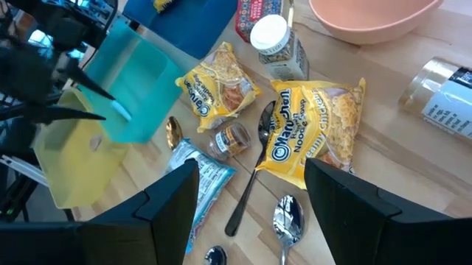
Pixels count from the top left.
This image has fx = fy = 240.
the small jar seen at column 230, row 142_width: 40 mm.
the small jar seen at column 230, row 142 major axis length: 66 mm.
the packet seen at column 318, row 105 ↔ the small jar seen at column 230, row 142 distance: 128 mm.
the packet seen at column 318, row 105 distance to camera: 270 mm.
